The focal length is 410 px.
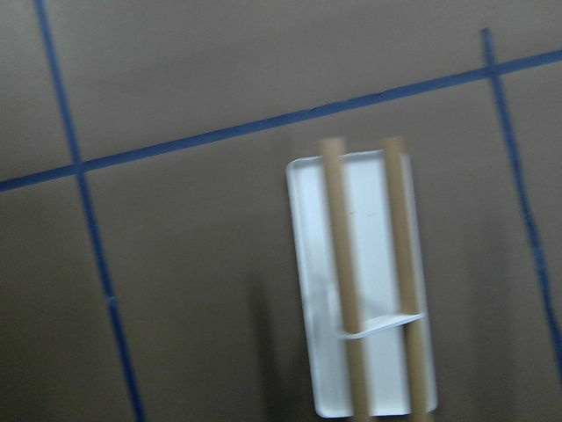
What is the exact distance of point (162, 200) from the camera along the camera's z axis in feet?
1.306

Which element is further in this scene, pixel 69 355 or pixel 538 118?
pixel 69 355

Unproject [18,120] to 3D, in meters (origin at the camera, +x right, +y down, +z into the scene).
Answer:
(-0.266, -0.094, 0.411)

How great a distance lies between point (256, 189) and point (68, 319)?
0.231 metres

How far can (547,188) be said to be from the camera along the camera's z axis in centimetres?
36.3

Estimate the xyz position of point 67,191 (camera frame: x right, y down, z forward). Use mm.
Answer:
(-214, -22, 407)

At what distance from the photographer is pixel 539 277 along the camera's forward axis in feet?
1.201

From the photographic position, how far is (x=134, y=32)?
397 mm

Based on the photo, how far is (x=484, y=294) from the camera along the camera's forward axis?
371 millimetres

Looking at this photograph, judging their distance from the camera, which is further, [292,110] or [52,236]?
[52,236]

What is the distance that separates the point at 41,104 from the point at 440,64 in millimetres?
387

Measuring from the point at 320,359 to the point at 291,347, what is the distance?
2.8cm

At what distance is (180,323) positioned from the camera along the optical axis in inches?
15.71

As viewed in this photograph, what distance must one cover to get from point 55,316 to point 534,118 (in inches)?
19.42

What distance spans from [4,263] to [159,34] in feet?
0.913

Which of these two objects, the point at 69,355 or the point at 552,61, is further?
the point at 69,355

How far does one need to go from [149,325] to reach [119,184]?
142 mm

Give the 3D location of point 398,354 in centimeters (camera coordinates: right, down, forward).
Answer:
(10.8, 13.1, 37.8)

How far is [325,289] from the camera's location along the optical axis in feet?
1.258

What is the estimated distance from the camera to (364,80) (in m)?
0.377

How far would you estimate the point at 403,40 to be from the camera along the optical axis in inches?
14.67
